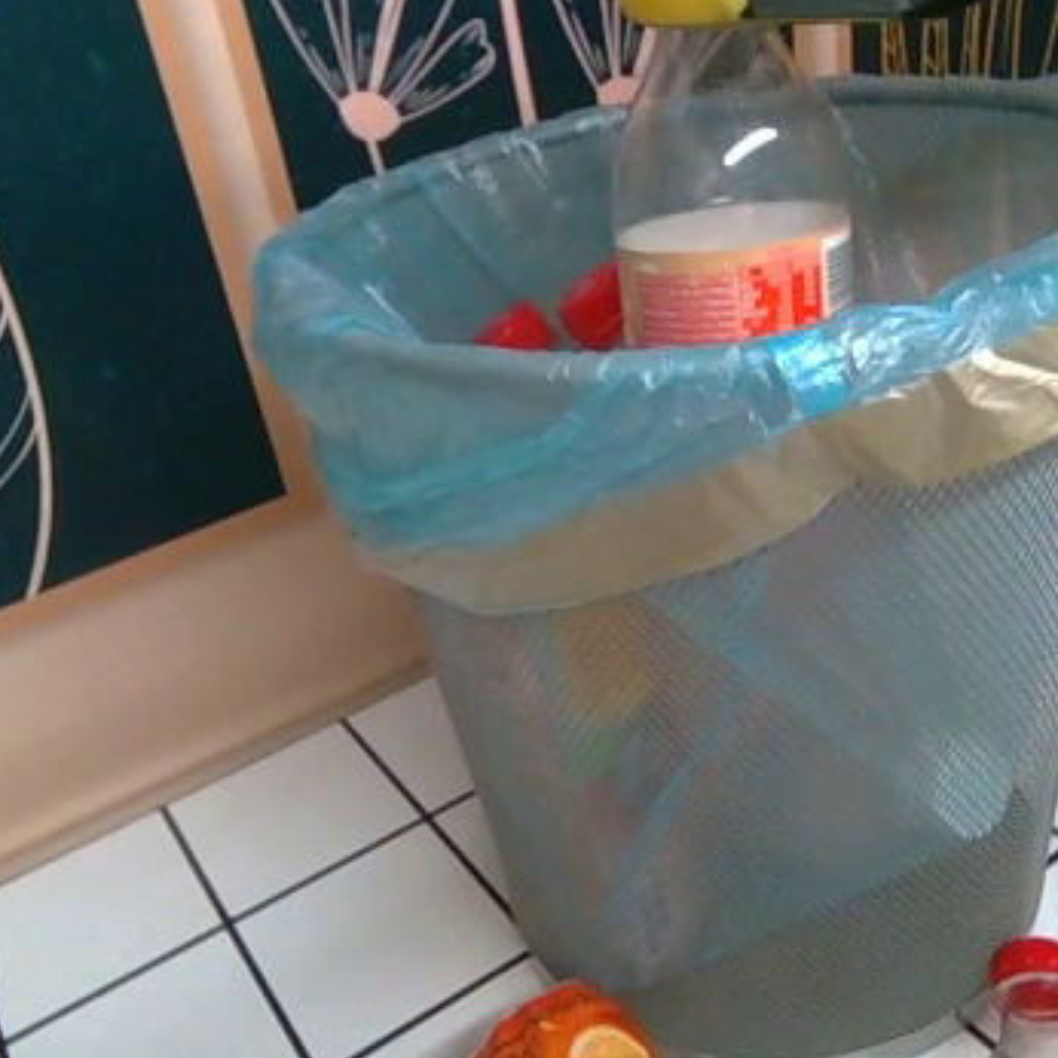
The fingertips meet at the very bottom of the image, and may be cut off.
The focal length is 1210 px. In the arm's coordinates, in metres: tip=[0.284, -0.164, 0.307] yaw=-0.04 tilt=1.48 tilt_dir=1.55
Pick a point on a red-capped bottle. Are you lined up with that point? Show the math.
Red-capped bottle: at (732, 212)
Where the gripper would land, going straight down: below the image
Gap right in the image: about 0.038 m
Gap up in the image: about 0.236 m
Image right, in the arm's axes = (cos(yaw), sin(yaw)) = (cos(-0.04), sin(-0.04)) = (0.999, -0.040)
Image up, in the arm's axes = (-sin(yaw), cos(yaw)) = (0.040, 0.999)
Move = gap right * image right + gap up * image up = 0.038 * (0.999, -0.040) + 0.236 * (0.040, 0.999) = (0.047, 0.234) m
New position = tip + move = (0.284, -0.164) + (0.047, 0.234) = (0.331, 0.070) m
Length of the move = sqrt(0.047^2 + 0.234^2) = 0.239 m
Lined up (within 0.02 m)? 0.239 >= 0.02, so no
